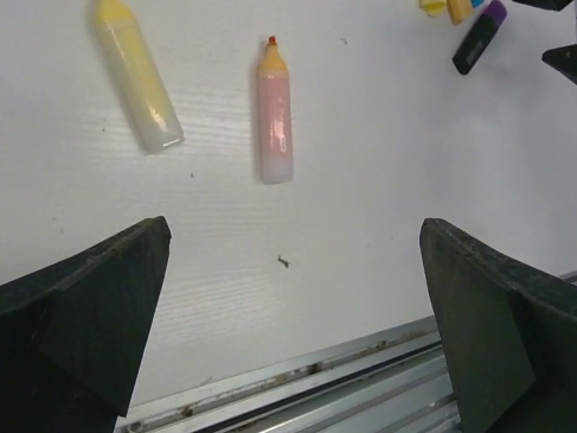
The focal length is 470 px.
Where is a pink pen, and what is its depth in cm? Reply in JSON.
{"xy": [276, 135], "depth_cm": 32.2}
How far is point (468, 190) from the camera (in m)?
0.48
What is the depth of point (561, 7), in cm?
39.0
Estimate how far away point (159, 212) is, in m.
0.28
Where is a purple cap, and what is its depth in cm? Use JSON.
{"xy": [494, 11], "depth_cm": 49.7}
